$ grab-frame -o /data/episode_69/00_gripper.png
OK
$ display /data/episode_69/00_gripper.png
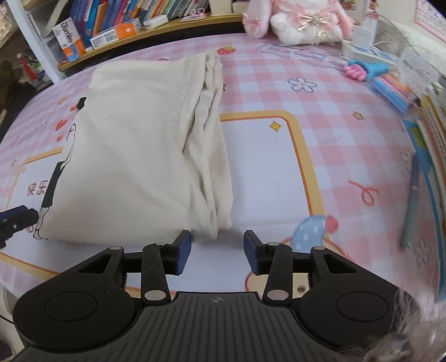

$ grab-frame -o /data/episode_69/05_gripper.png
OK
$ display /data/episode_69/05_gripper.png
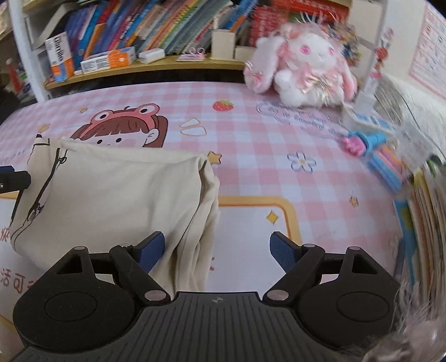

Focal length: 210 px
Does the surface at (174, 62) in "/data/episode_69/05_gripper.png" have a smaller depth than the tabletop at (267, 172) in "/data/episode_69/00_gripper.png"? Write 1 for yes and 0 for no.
0

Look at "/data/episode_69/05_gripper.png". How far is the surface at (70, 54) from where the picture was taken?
40.4 centimetres.

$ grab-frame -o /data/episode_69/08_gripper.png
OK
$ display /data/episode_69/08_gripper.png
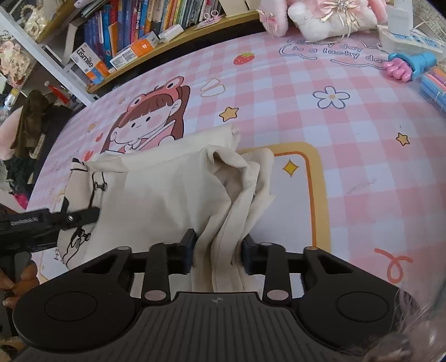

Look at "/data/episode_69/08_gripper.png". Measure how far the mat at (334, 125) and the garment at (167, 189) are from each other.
17.1 centimetres.

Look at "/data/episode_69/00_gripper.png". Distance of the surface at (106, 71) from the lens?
30.9 centimetres.

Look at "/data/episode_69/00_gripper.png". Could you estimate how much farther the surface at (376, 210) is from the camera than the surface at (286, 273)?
9.1 centimetres.

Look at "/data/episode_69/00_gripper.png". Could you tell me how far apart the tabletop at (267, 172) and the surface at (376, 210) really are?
12.0 centimetres.

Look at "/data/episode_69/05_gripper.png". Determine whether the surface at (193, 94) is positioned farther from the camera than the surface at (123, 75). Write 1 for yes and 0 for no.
0

